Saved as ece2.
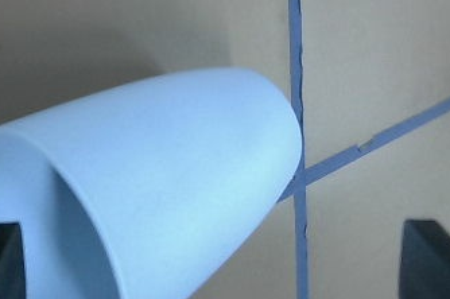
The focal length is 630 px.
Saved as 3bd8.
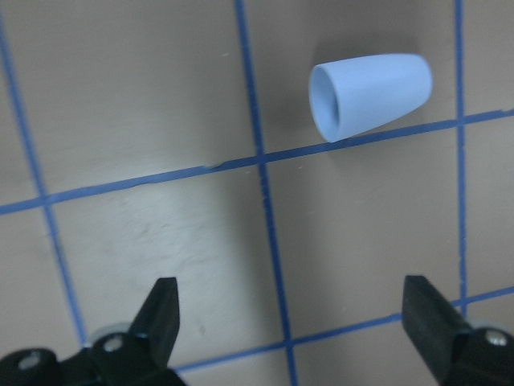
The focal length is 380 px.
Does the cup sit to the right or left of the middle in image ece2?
left

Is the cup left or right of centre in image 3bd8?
right

